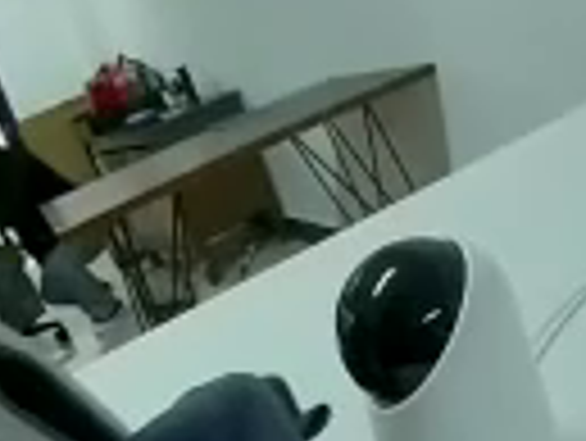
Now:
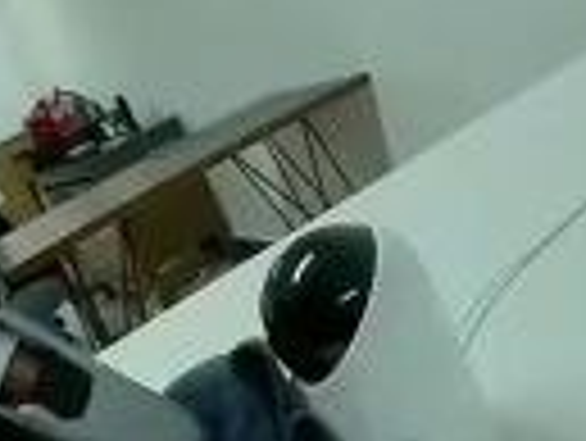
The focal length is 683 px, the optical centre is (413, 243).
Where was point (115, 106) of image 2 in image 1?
[177, 77]
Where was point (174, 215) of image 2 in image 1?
[228, 192]
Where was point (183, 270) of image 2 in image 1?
[232, 245]
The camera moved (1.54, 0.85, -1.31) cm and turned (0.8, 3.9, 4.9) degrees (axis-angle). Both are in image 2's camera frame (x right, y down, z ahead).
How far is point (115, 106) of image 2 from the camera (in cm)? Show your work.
In image 1: (177, 77)
Lens distortion: too large to triangulate
Depth by eye ≈ 313.6 cm
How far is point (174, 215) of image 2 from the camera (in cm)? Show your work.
In image 1: (228, 192)
Lens distortion: small
With the camera's turn undone = (228, 192) rotated by (-0.8, -3.9, -4.9) degrees = (174, 219)
Parallax in y = 219 − 215 = 4 px, too small to triangulate
Depth by eye ≈ 294.8 cm
